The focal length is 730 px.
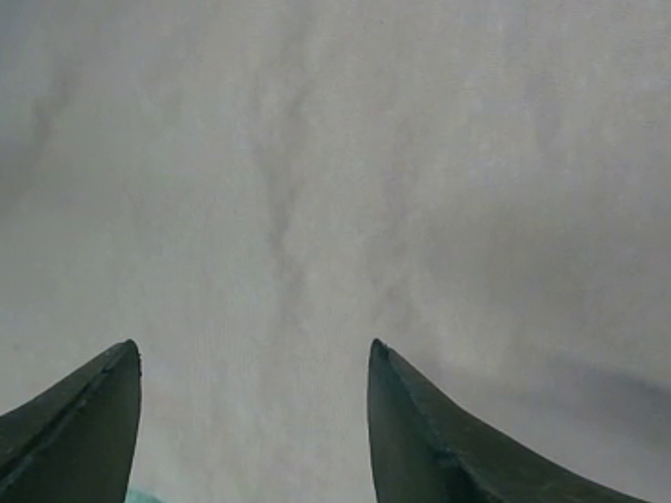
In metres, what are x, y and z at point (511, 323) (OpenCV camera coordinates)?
(0.046, 0.019, 0.194)

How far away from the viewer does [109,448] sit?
11.9 cm

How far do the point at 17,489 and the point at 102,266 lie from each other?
0.624ft

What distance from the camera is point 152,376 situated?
25.4 cm

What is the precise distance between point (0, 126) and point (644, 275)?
234 millimetres

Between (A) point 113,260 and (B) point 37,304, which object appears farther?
(B) point 37,304

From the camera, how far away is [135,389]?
14.2cm

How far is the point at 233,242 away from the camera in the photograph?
232 mm

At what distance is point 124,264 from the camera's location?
255mm

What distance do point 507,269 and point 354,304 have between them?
0.151 feet

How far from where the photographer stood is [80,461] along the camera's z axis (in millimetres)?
101

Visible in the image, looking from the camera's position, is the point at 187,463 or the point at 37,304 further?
the point at 37,304

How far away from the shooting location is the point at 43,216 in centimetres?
27.1

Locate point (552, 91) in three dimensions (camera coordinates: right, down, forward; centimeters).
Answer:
(5.3, -3.9, 18.4)

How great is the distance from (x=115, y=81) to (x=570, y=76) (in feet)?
0.491

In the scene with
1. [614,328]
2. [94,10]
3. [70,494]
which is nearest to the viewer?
[70,494]

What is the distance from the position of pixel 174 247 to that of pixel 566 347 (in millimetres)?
129

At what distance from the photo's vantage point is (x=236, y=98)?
0.741 feet

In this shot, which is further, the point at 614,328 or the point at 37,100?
the point at 37,100

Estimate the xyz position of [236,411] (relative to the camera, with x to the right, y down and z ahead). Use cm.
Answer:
(-3.3, 5.4, 23.9)

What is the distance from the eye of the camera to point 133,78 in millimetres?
244

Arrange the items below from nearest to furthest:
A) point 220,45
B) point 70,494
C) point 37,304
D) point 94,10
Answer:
point 70,494, point 220,45, point 94,10, point 37,304

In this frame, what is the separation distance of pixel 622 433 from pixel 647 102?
0.264 feet
